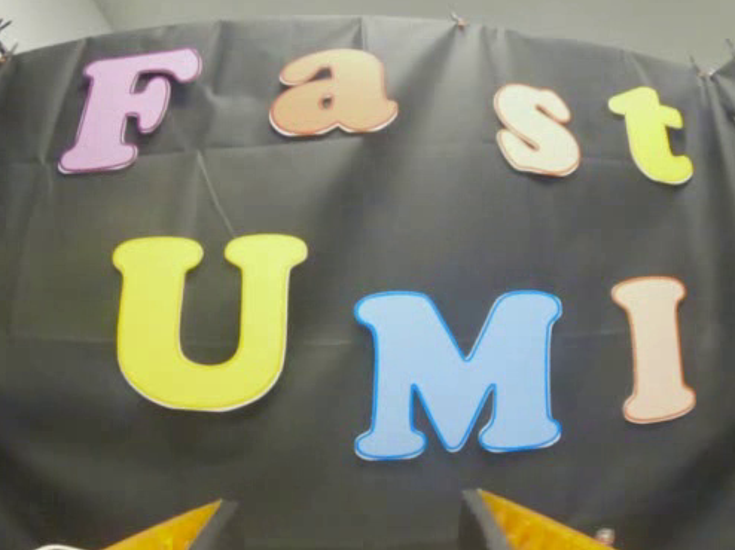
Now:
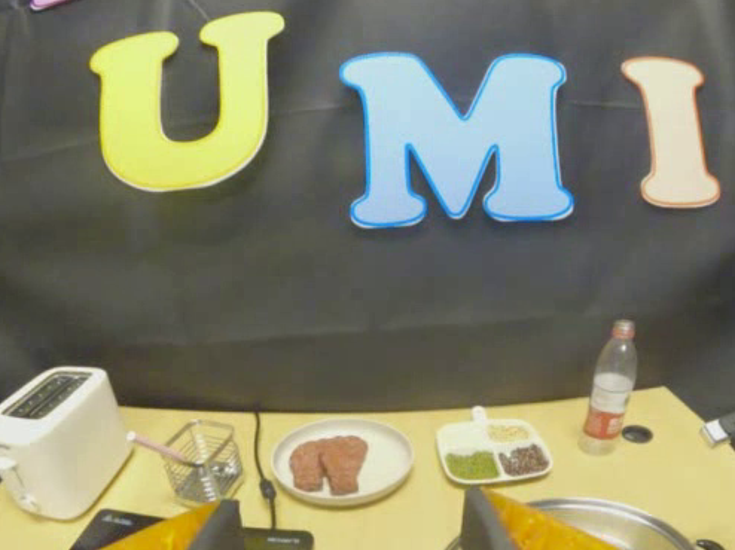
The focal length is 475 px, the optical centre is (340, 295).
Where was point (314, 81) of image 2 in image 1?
[330, 308]
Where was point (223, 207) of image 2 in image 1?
[234, 427]
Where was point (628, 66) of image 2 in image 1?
[618, 290]
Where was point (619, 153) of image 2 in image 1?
[605, 378]
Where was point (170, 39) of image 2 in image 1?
[194, 249]
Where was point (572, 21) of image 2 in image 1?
[570, 244]
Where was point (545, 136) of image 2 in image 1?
[539, 372]
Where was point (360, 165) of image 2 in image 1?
[368, 402]
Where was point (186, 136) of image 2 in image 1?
[204, 358]
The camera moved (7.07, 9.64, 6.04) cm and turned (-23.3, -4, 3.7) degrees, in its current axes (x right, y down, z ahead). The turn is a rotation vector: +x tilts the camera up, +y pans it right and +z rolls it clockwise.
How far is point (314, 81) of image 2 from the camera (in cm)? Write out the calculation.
In image 1: (330, 308)
Lens distortion: too large to triangulate
Estimated depth ~ 67.2 cm
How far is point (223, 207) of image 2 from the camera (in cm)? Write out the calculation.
In image 1: (234, 427)
Lens distortion: too large to triangulate
Estimated depth ~ 70.6 cm
